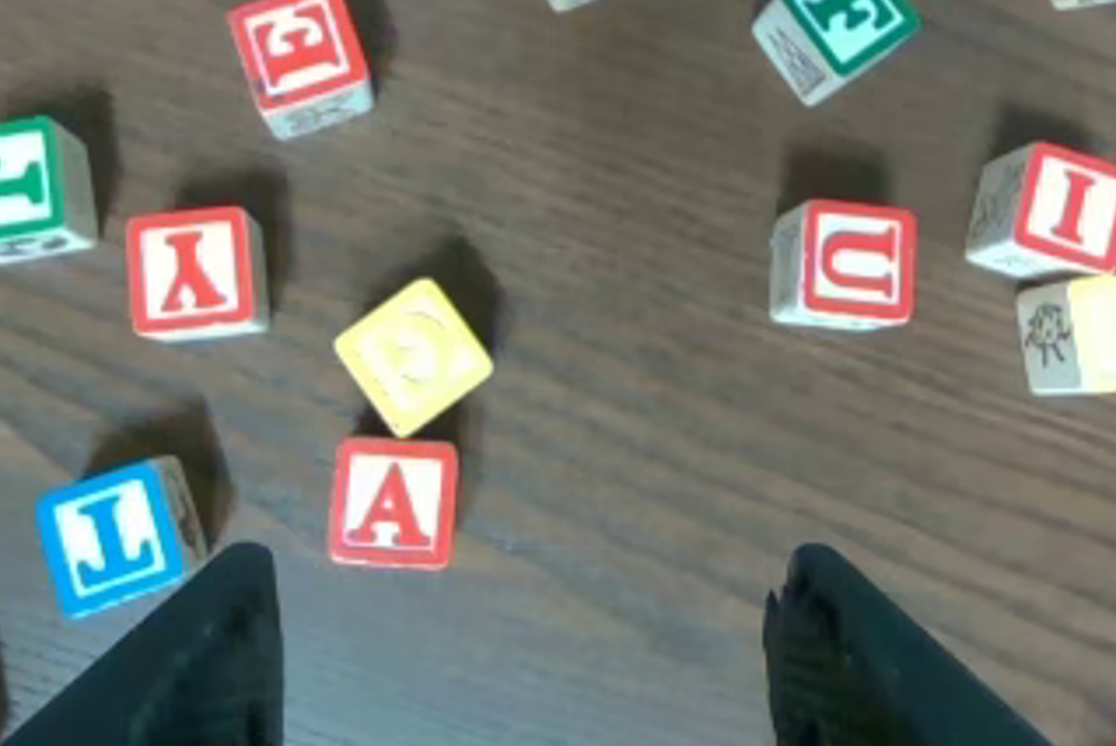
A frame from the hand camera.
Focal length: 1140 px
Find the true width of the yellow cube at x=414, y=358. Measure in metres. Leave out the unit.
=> 0.030
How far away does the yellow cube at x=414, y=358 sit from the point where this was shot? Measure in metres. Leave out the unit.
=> 0.288
